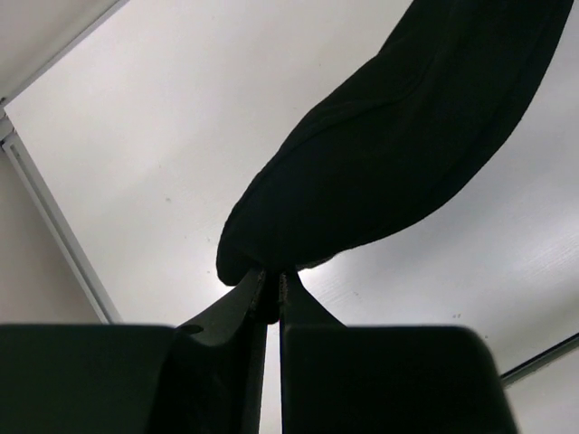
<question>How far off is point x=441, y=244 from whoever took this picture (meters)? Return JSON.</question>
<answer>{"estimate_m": 0.430}</answer>
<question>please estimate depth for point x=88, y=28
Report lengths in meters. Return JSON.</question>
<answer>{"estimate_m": 0.528}</answer>
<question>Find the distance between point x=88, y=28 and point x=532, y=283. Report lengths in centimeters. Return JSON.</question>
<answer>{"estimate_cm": 69.9}</answer>
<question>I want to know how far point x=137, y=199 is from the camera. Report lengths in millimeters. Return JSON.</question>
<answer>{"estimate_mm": 505}</answer>
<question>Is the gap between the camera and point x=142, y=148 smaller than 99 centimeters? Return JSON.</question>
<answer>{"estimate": true}</answer>
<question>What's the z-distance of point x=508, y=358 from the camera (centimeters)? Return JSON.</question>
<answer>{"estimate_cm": 41.4}</answer>
